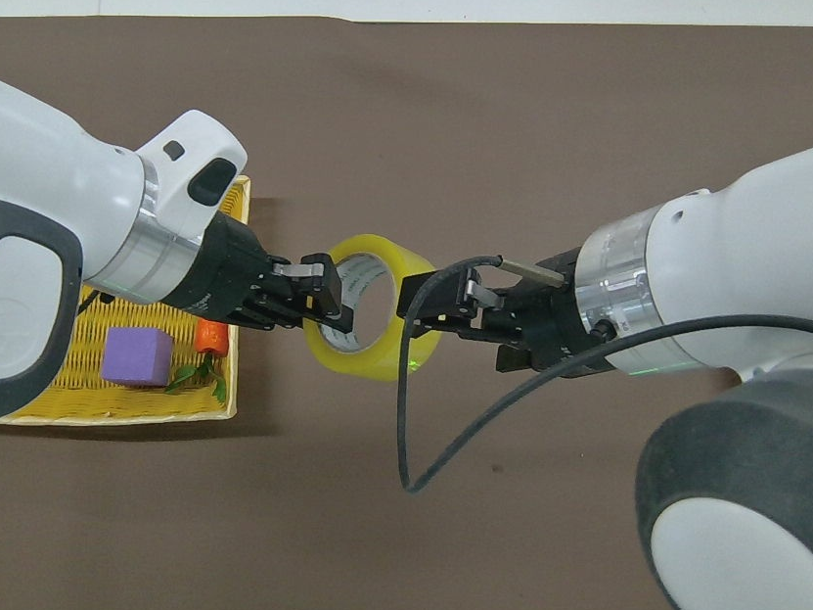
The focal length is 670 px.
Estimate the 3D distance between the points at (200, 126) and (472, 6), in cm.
62.8
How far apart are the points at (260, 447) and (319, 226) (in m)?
0.296
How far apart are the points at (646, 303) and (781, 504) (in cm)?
12.9
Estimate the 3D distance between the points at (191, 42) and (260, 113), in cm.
14.2
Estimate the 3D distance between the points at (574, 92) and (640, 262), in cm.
66.3
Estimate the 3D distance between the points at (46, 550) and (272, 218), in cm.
49.4
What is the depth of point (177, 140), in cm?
43.7
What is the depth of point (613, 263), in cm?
34.4
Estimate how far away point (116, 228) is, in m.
0.388
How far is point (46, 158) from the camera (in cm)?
35.4
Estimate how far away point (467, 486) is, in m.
0.848
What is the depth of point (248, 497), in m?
0.846
